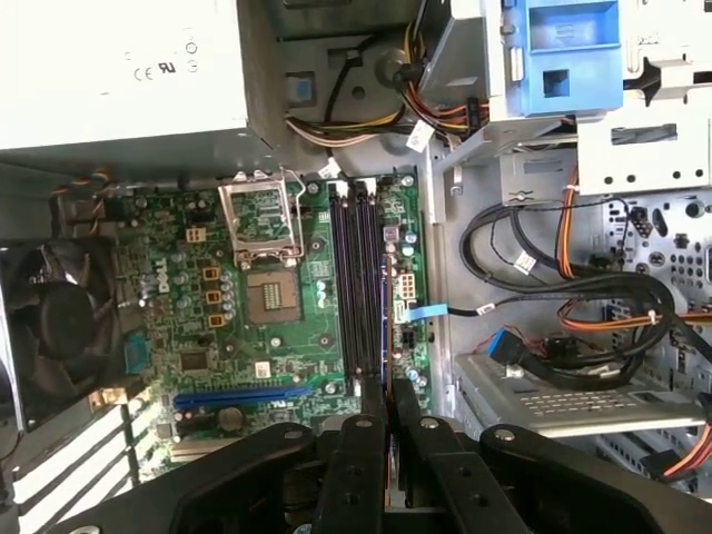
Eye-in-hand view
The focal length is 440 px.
For the spot at pixel (x=269, y=121) and the spot at pixel (x=481, y=259), which is farther from the camera? spot at pixel (x=481, y=259)
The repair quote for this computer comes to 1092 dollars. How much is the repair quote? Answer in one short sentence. The repair quote is 1092 dollars.
Compute the norm of the vector from the spot at pixel (x=119, y=395) to the green motherboard near (x=279, y=302). Answer in cm. Digits only. 13.7
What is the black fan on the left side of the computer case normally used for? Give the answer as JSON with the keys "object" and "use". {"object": "fan", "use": "moving air to cool the parts inside the computer"}
Camera-to-spot at pixel (x=119, y=395) range? Answer in cm. Digits only. 32.6
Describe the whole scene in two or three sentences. The photo looks down into an open desktop computer case, with a green circuit board in the middle and a dark fan on the left. A large metal box sits at the top left, and bundles of black and coloured cables run through the right side near a blue plastic part. A black gripper reaches in from the bottom edge.
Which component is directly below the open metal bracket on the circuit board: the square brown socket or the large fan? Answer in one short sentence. The square brown socket is directly below the open metal bracket.
Check: the green motherboard near (x=279, y=302) nearer than 70 centimeters to camera? Return a boolean. True
